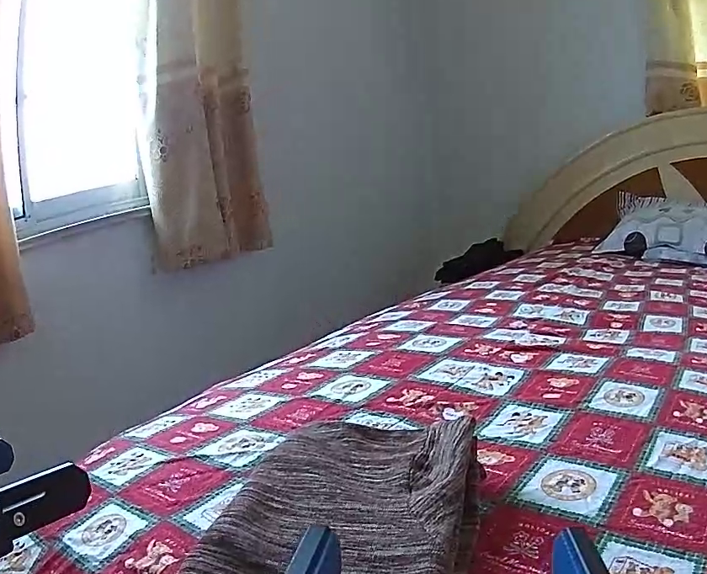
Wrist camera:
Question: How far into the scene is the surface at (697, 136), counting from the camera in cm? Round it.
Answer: about 151cm

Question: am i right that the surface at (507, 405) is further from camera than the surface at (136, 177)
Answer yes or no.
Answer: no

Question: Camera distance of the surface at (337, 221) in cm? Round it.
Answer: about 203cm

